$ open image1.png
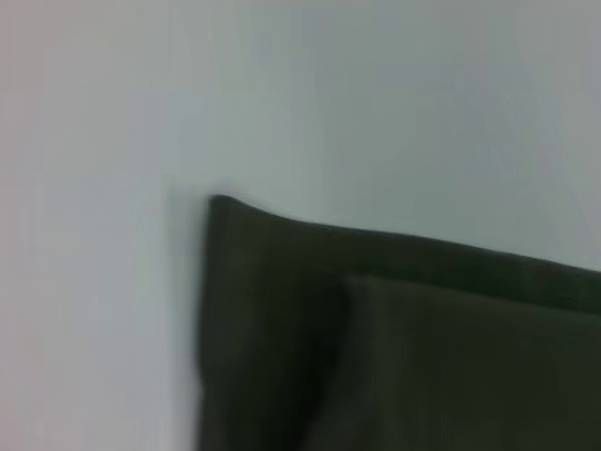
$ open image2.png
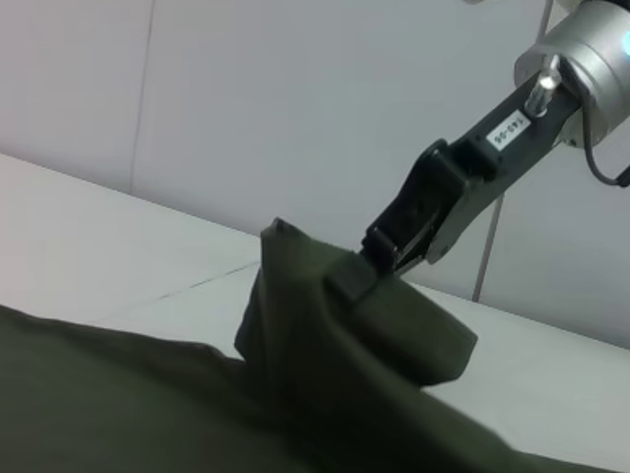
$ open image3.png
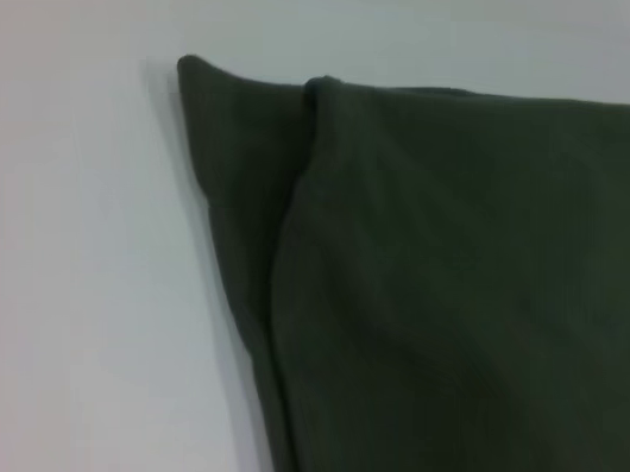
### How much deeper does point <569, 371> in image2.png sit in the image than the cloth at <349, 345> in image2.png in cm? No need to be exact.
24 cm

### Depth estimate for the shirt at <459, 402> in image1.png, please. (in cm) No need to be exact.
29 cm

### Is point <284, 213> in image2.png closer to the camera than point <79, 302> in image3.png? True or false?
False

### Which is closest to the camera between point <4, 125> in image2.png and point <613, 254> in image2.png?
Point <613, 254> in image2.png

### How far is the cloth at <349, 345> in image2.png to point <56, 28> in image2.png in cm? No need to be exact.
63 cm

